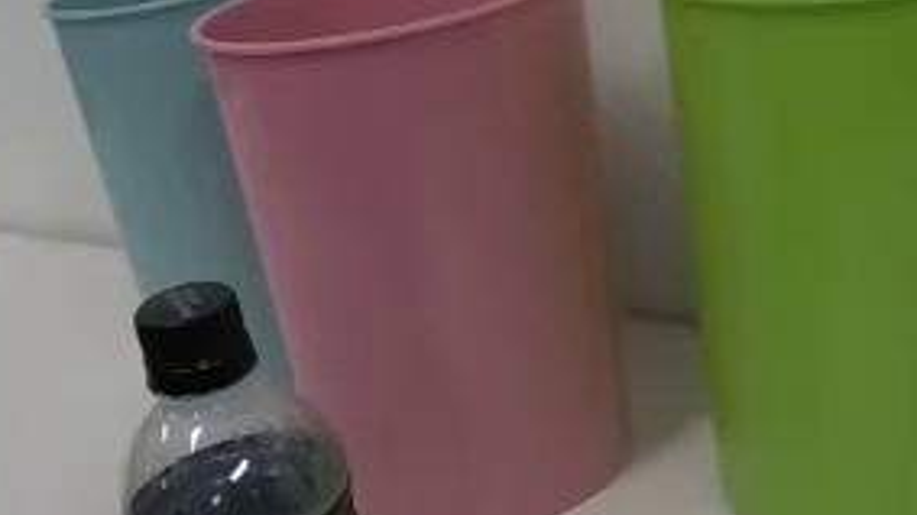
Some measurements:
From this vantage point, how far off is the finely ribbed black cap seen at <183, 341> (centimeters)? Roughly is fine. 35
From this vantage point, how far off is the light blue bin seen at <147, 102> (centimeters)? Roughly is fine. 63
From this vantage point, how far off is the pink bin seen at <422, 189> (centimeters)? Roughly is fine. 48
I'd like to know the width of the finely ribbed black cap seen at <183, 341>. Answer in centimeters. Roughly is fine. 3
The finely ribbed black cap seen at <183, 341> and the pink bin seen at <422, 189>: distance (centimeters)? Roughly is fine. 16
